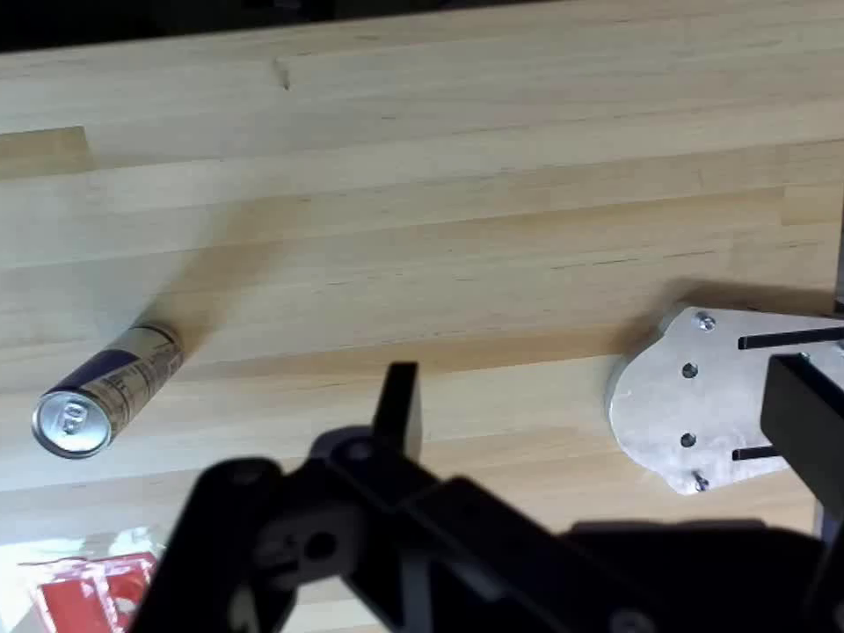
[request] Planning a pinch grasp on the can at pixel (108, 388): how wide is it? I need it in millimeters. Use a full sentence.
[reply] To fit around the can at pixel (108, 388), the fingers should spread 55 millimeters.
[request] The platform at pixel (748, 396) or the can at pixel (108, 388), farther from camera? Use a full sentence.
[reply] Between the platform at pixel (748, 396) and the can at pixel (108, 388), the one lying at greater depth is the platform.
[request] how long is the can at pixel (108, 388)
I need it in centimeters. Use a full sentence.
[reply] In real life, the can at pixel (108, 388) is about 13.6 centimeters long.
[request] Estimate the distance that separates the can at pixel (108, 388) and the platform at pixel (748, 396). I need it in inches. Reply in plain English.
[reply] Straight-line distance, the can at pixel (108, 388) to the platform at pixel (748, 396): 20.3 inches.
